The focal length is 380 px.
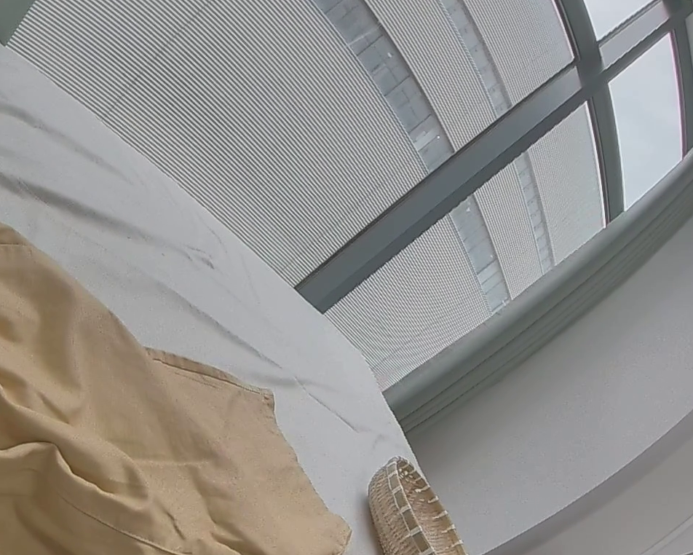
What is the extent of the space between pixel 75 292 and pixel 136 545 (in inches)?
6.35

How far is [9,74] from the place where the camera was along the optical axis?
0.53 meters

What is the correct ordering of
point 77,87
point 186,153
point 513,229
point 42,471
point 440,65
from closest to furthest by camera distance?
point 42,471 → point 77,87 → point 186,153 → point 440,65 → point 513,229

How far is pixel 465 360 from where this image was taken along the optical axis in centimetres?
184.1

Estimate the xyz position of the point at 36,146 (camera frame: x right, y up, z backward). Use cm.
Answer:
(-40.8, 21.6, -41.6)

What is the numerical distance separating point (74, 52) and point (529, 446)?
237.0cm

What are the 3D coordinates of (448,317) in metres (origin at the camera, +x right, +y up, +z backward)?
(0.498, -0.181, -1.897)

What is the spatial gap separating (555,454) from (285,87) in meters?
1.92

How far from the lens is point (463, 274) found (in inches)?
69.84

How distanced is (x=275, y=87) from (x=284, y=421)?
1041 mm

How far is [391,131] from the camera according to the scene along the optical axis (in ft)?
4.64

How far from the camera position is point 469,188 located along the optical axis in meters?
1.50

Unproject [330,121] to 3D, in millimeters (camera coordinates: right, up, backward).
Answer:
(-35, 523, -1296)

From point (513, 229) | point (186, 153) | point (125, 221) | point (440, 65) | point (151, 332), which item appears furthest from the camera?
point (513, 229)

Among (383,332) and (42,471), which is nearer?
(42,471)

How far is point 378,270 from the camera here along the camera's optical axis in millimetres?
1549

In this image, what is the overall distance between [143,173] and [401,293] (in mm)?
1159

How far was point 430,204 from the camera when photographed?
4.938 feet

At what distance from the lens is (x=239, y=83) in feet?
3.62

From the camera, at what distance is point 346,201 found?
1477mm

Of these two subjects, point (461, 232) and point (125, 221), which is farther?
point (461, 232)

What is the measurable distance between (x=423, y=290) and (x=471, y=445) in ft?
2.84

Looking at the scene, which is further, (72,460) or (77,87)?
(77,87)
